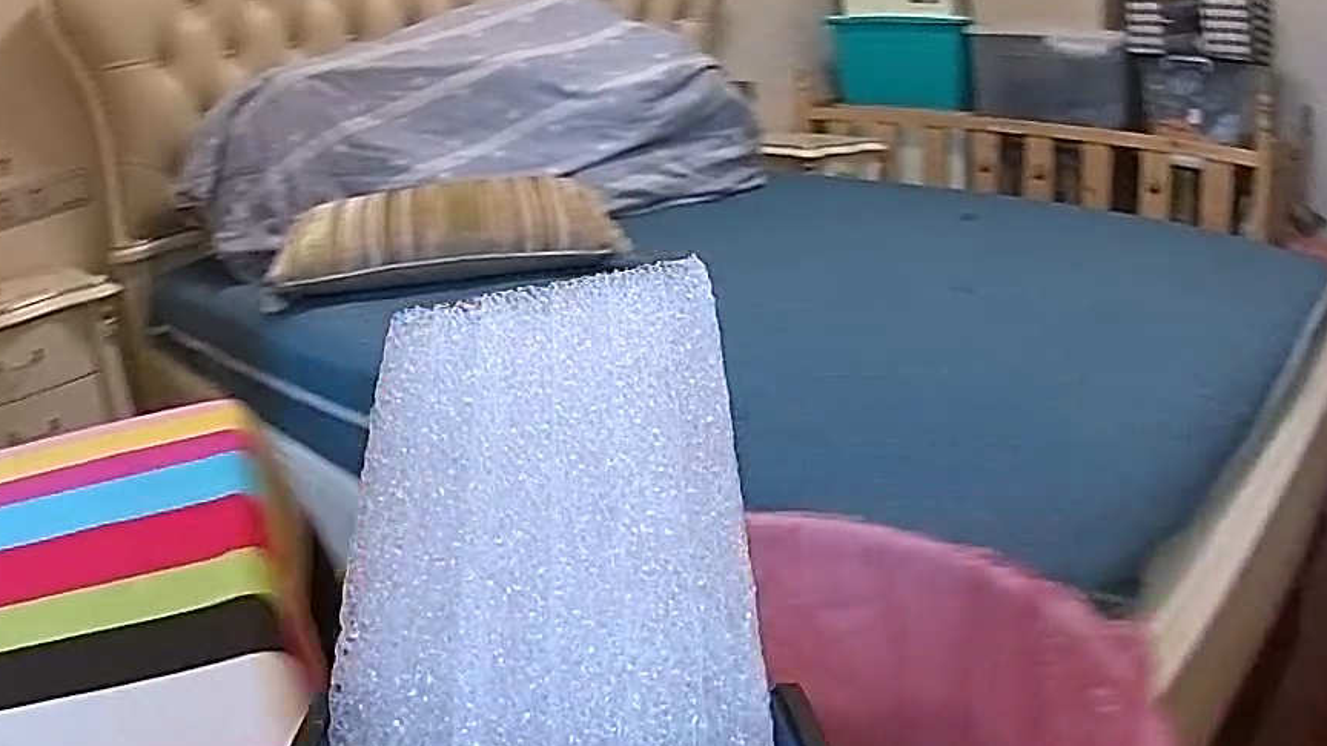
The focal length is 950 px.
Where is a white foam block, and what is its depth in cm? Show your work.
Position in the image: (549, 584)
Endpoints: (342, 621), (751, 567)
Span in the image = √((751 - 342)² + (621 - 567)²) = 413 px
Actual span ≈ 4.8 cm
Depth = focal length × actual span / span in the image = 950 × 4.8 / 413 = 11.0 cm
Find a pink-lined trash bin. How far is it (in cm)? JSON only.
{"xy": [1014, 691], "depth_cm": 27.5}
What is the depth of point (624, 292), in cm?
13.2
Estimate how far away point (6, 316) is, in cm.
157.0
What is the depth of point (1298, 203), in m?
2.541
